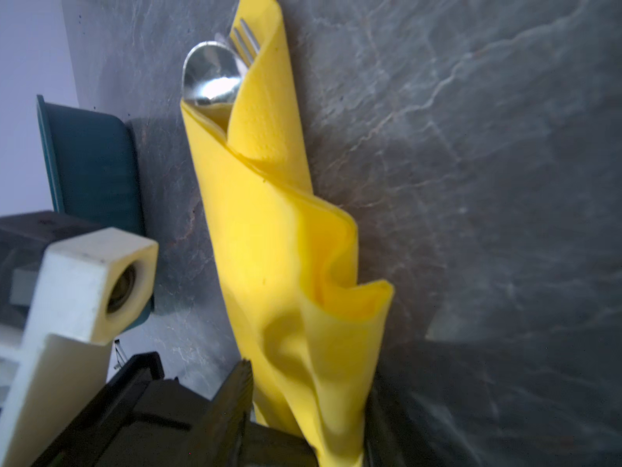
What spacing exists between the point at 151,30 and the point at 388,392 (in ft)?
0.862

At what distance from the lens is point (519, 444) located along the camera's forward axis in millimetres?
68

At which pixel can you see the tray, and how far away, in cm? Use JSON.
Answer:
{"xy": [96, 169], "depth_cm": 23.3}

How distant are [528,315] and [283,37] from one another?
0.106 meters

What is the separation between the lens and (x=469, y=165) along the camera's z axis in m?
0.065

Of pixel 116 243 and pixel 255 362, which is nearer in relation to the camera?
pixel 116 243

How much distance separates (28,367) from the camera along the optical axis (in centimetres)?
7.7

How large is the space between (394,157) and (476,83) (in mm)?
24

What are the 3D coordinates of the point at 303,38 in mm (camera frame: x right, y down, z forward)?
(-3, -66, 93)

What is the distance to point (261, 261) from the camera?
0.097 meters

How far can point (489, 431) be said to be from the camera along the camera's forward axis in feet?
0.237

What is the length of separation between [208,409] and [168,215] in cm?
18.5

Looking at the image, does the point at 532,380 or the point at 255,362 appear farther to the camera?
the point at 255,362

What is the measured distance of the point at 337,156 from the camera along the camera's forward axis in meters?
0.091

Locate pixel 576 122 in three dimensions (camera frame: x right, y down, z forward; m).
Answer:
(0.051, -0.020, 0.052)

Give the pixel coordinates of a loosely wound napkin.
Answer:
(281, 250)

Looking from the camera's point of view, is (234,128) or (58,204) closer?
(234,128)

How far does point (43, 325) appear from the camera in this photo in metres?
0.076

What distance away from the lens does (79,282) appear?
0.254 feet
